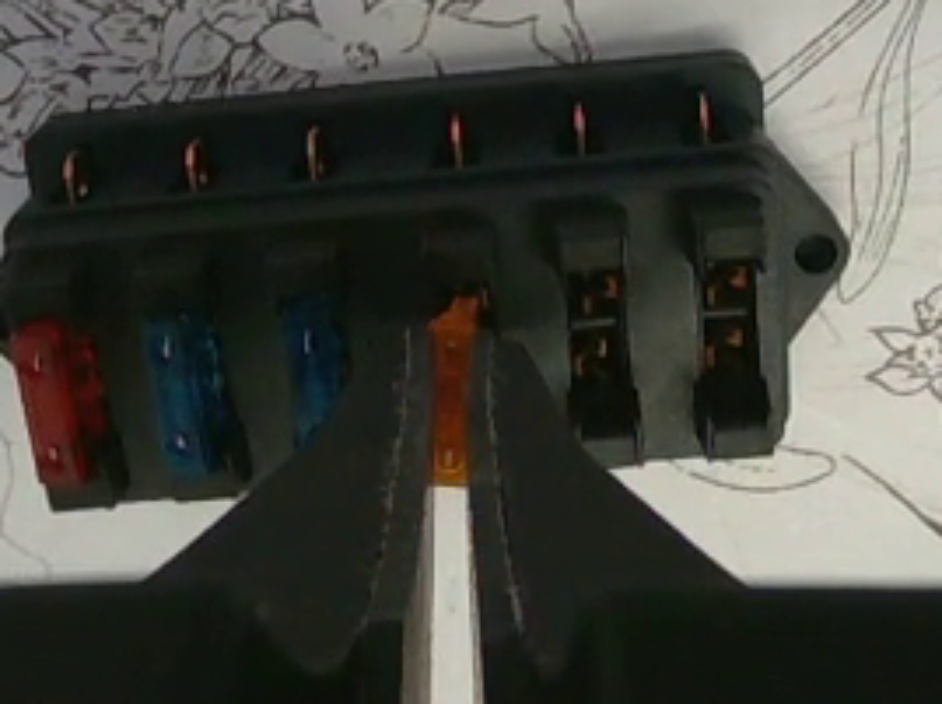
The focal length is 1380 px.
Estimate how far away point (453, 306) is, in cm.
15.6
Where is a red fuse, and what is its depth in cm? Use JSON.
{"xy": [61, 383], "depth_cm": 15.4}
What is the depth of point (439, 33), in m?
0.177
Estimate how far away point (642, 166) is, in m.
0.164
